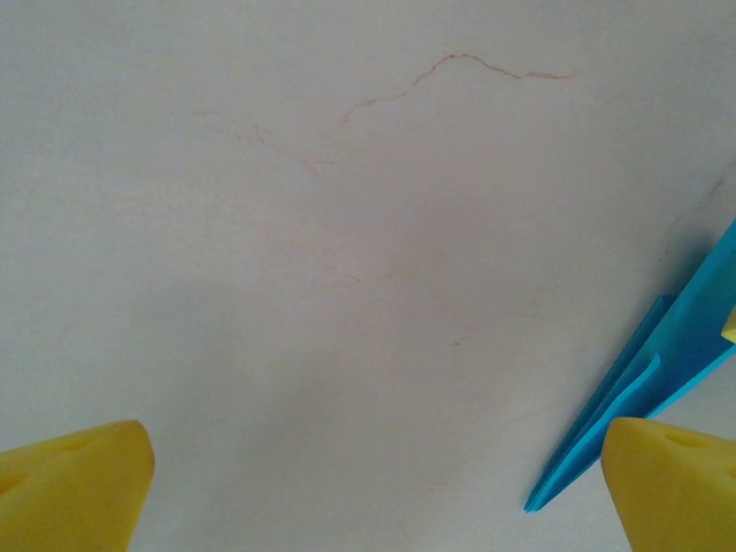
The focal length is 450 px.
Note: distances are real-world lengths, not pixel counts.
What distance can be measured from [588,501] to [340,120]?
21.1cm

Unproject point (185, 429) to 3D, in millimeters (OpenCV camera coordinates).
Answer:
(-63, 53, 155)

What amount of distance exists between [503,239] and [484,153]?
0.133ft

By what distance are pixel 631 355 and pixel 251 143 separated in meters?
0.209

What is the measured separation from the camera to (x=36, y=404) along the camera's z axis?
0.140 m

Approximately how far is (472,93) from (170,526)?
0.211 metres

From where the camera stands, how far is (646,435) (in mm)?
80

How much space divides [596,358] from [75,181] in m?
0.235

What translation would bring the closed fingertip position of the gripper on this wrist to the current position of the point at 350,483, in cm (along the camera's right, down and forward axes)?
(-0.9, 4.6, 8.1)

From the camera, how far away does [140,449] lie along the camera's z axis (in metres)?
0.091

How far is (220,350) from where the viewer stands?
161 mm

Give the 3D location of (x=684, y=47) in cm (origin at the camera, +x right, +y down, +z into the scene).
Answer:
(18.7, -13.4, 26.4)

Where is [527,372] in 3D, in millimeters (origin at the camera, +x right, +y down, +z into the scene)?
(73, 45, 208)

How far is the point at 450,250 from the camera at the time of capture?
198 mm

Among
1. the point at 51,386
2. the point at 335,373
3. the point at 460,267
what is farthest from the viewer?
the point at 460,267

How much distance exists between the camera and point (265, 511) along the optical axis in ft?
0.534

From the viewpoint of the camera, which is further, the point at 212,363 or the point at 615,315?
the point at 615,315

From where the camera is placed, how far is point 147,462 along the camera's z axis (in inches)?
3.68

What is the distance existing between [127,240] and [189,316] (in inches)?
1.29

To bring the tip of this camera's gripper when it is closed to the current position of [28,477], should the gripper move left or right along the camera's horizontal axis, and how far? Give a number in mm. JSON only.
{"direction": "left", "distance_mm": 54}

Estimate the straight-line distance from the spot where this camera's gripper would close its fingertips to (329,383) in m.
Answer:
0.083

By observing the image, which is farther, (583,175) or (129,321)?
(583,175)

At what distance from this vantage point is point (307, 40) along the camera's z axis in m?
0.180

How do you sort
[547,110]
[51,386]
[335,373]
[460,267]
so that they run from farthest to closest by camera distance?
[547,110] > [460,267] > [335,373] > [51,386]

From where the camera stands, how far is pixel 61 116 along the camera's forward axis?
0.148m

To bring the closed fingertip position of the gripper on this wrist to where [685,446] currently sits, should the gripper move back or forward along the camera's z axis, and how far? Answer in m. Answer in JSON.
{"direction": "back", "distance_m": 0.018}
